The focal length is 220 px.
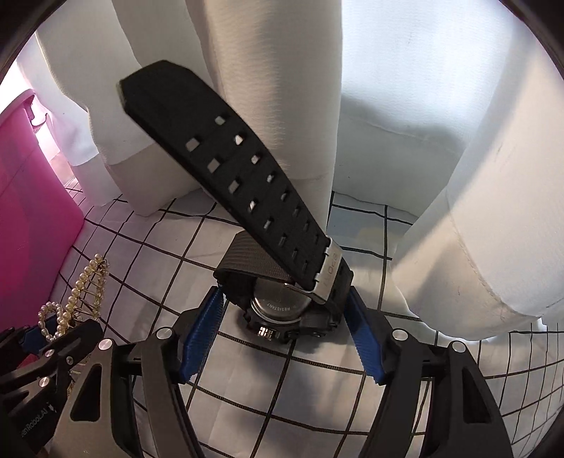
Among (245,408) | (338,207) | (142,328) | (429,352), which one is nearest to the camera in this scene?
(429,352)

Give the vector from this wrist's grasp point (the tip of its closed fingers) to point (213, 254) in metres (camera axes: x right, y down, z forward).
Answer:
(-0.049, -0.027, 0.014)

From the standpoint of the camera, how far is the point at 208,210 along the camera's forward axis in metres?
0.165

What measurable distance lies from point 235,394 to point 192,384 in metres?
0.027

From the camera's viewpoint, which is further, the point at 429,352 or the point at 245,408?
the point at 245,408

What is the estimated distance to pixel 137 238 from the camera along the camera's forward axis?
157 millimetres

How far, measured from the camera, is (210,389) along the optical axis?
9.6 cm

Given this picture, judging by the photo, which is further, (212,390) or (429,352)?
(212,390)

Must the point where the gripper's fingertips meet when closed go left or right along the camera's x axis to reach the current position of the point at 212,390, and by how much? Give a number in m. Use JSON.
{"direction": "left", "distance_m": 0.041}

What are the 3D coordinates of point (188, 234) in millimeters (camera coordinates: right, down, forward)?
(-73, -4, 154)

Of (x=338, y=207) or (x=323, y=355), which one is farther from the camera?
(x=338, y=207)

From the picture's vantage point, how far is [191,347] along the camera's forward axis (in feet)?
0.226

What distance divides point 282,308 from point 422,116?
0.138m

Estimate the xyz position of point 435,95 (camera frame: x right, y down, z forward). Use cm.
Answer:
(8.9, -8.5, 8.2)

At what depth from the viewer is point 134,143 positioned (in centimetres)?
10.7

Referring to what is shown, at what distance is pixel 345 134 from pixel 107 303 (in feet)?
0.710

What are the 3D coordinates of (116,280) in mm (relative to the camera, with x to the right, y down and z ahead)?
(-135, 33, 136)

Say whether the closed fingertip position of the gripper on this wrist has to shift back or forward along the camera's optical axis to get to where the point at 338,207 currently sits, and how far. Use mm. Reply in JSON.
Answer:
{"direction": "forward", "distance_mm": 29}

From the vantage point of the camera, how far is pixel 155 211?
16.8cm

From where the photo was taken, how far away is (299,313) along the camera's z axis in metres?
0.099

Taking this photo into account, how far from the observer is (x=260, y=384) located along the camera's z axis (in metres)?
0.098

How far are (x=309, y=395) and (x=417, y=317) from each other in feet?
0.260

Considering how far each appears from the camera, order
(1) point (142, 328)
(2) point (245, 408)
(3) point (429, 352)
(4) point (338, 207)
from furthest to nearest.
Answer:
(4) point (338, 207)
(1) point (142, 328)
(2) point (245, 408)
(3) point (429, 352)

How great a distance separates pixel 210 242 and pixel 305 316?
87 millimetres

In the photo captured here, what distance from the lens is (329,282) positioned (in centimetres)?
8.7

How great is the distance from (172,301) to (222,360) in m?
0.052

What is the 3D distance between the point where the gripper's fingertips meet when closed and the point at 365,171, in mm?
104
